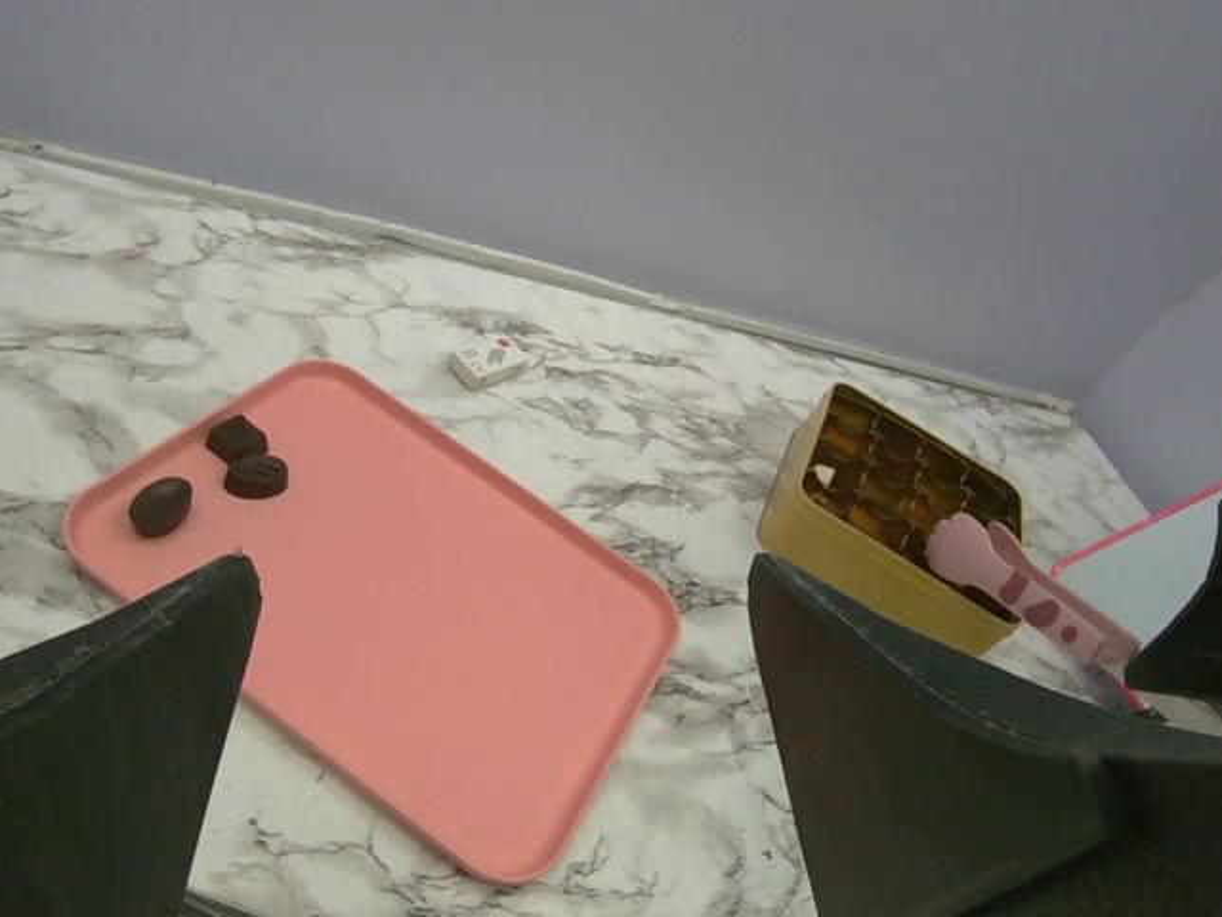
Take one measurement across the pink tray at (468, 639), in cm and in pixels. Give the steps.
Actual span ≈ 30.9 cm
Opposite edges: (178, 434), (609, 762)
Apparent span = √((609 - 178)² + (762 - 434)²) = 542 px
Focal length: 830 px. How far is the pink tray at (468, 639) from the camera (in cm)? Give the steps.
Depth = focal length · actual span / apparent span = 830 · 30.9 / 542 = 47.3 cm
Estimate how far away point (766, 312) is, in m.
0.852
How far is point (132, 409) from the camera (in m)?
0.493
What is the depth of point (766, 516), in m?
0.612
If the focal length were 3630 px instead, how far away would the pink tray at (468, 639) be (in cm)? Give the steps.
Depth = focal length · actual span / apparent span = 3630 · 30.9 / 542 = 207.0 cm
